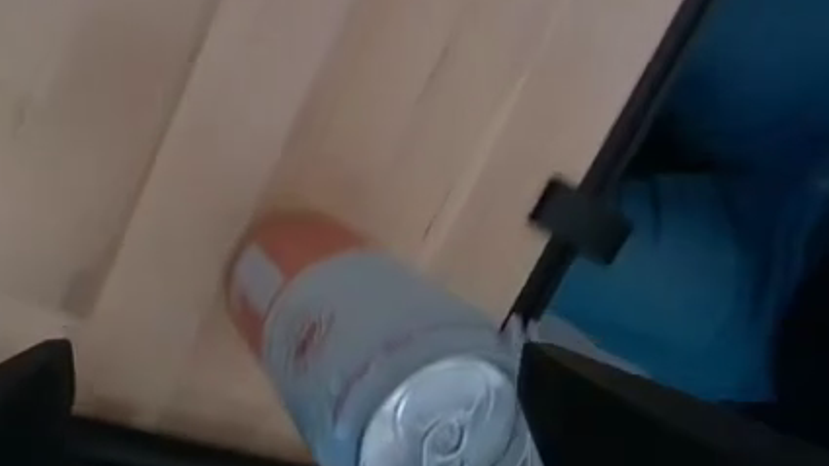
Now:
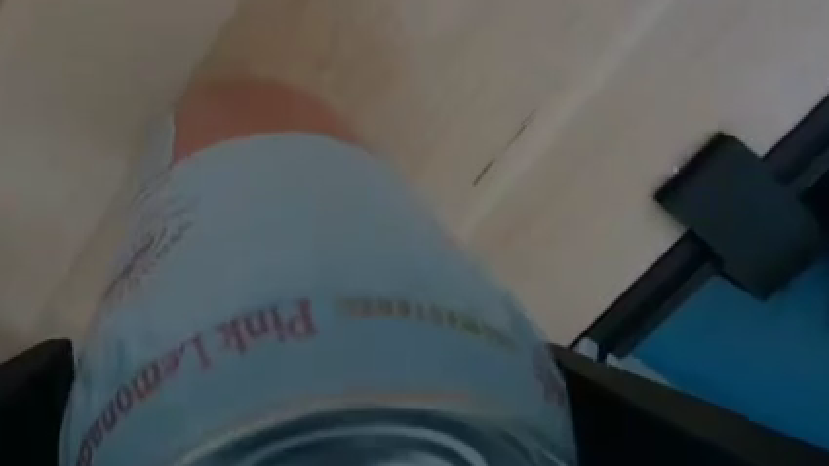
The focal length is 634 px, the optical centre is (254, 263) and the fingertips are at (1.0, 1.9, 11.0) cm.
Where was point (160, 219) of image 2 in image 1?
[314, 312]
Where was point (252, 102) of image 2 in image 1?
[302, 233]
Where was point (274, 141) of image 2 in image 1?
[340, 262]
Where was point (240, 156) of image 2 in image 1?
[329, 275]
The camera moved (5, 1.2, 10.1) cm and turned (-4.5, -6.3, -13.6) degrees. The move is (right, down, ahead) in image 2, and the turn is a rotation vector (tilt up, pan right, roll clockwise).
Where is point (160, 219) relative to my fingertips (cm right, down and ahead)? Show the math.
In image 1: (314, 312)
Lens distortion: small
With the camera's turn undone = (314, 312) rotated by (4.5, 6.3, 13.6) degrees = (377, 284)
Disparity in x = 377 − 160 = 217 px
Pixels from centre = 377 − 254 = 123 px
Depth = (focal length × move right − pixels from centre × move ahead) / disparity = (634 × 5 − 123 × 10.1) / 217 = (3170 − 1242.3) / 217 = 1927.7 / 217 = 8.9 cm
Right of the camera = (x − centre x) × depth / focal length = (160 − 254) × 8.9 / 634 = -1.3 cm
Down from the camera = (y − centre y) × depth / focal length = (219 − 263) × 8.9 / 634 = -0.6 cm
From the fingertips = (right, down, depth) − fingertips = (-1.3, -0.6, 8.9) − (1.0, 1.9, 11.0) = (-2.3, -2.5, -2.1) cm
Would the fingertips close on that exact spot? no
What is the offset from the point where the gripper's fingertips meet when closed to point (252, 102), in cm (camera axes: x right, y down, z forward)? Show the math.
In image 1: (302, 233)
Lens distortion: small
With the camera's turn undone = (302, 233) rotated by (4.5, 6.3, 13.6) degrees = (385, 203)
Disparity in x = 385 − 252 = 133 px
Pixels from centre = 385 − 254 = 131 px
Depth = (focal length × move right − pixels from centre × move ahead) / disparity = (634 × 5 − 131 × 10.1) / 133 = (3170 − 1323.1) / 133 = 1846.9 / 133 = 13.9 cm
Right of the camera = (x − centre x) × depth / focal length = (252 − 254) × 13.9 / 634 = 0.0 cm
Down from the camera = (y − centre y) × depth / focal length = (102 − 263) × 13.9 / 634 = -3.5 cm
From the fingertips = (right, down, depth) − fingertips = (0.0, -3.5, 13.9) − (1.0, 1.9, 11.0) = (-1.0, -5.4, 2.9) cm
Would the fingertips close on that exact spot? no
